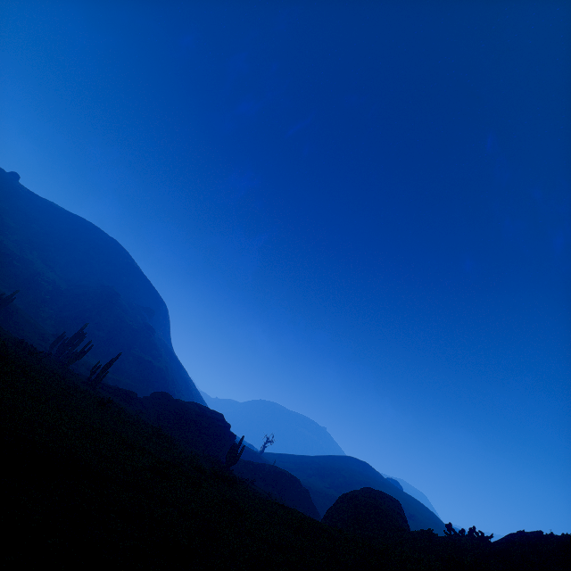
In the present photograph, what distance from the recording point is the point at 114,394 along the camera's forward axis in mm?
34031

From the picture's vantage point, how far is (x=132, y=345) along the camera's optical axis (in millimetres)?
73312

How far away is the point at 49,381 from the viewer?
1257 cm

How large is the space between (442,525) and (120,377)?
84096 mm

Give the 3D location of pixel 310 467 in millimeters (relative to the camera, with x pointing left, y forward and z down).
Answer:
(-6925, 77750, 49687)

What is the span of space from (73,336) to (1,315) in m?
13.2

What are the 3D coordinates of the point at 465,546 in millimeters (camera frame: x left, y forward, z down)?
(-6754, 10727, 9805)

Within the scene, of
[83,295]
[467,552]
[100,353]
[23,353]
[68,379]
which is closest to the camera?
[467,552]

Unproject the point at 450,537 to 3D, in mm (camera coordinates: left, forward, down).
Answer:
(-7027, 12188, 10759)

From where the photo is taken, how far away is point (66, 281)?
79250mm

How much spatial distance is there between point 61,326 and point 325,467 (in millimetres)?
73784

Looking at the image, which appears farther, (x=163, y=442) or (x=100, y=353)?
(x=100, y=353)

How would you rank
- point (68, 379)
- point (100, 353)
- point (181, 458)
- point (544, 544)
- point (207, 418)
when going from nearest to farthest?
point (544, 544)
point (181, 458)
point (68, 379)
point (207, 418)
point (100, 353)

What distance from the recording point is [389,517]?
719 inches

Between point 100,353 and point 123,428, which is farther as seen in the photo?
point 100,353

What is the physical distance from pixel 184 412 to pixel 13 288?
168ft

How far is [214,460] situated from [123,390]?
17108 millimetres

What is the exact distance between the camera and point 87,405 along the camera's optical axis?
12.4m

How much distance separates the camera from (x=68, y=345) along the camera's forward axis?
116 ft

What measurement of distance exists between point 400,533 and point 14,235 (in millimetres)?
100022

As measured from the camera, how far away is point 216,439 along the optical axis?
37125 millimetres

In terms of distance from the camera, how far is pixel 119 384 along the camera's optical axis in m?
58.3

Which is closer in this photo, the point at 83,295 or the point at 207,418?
the point at 207,418
